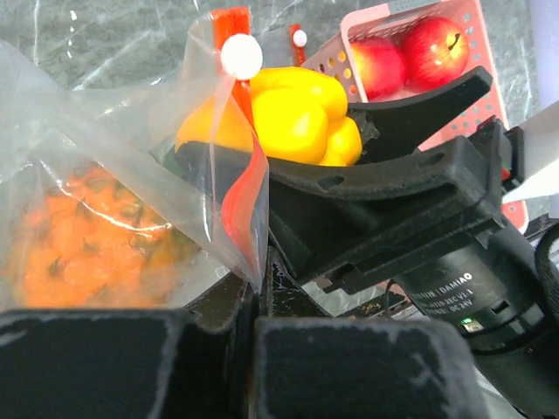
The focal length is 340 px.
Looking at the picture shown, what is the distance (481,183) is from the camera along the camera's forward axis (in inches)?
3.56

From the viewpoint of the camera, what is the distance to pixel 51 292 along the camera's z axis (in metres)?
0.244

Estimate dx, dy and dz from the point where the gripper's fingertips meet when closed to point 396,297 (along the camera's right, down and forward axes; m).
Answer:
(0.155, 0.094, 0.302)

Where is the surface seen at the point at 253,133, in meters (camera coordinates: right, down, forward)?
(-0.010, -0.032, 0.140)

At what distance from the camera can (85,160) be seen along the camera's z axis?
285mm

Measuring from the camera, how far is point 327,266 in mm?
129

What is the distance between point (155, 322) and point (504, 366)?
16.7 cm

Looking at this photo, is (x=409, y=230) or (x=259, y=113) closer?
(x=409, y=230)

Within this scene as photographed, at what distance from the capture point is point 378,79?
323 mm

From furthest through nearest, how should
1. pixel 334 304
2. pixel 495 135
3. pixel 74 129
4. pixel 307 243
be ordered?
pixel 334 304
pixel 74 129
pixel 307 243
pixel 495 135

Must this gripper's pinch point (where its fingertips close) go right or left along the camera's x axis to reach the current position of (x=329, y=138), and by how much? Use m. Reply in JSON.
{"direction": "right", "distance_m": 0.023}

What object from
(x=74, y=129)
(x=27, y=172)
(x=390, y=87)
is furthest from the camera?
(x=390, y=87)

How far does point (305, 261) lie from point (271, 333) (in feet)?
0.366

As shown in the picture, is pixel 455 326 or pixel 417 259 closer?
pixel 417 259

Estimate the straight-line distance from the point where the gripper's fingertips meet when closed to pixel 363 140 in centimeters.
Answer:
8.3

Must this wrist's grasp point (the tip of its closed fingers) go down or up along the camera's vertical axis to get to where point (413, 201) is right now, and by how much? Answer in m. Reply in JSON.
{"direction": "up", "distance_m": 0.022}

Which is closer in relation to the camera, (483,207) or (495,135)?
(483,207)

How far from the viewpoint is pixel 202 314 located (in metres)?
0.077

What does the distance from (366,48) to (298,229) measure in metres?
0.247

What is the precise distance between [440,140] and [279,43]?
0.253m

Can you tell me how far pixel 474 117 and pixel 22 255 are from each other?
0.487m

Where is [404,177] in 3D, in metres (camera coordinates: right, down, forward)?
(0.036, -0.010, 0.098)

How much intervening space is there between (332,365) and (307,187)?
0.308ft

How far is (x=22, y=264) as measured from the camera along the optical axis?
0.810ft

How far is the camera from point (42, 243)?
0.249m

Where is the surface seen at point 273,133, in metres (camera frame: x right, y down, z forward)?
(-0.002, -0.033, 0.144)

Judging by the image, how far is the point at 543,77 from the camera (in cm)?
62.6
